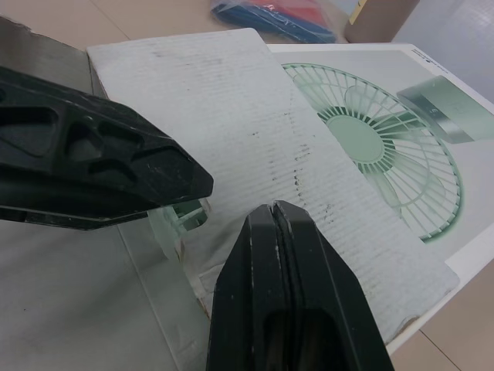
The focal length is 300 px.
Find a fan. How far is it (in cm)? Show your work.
Location: (394, 147)
Opposite edges: (325, 66), (454, 219)
Size in pixels = sqrt((454 - 325)^2 + (219 - 66)^2) = 200 px
Actual size ≈ 10.4 cm
Distance from the camera = focal length * actual size / size in pixels = 300 * 10.4 / 200 = 15.6 cm
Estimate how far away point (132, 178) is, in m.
0.071
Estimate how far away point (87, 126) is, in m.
0.066
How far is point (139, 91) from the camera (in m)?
0.117
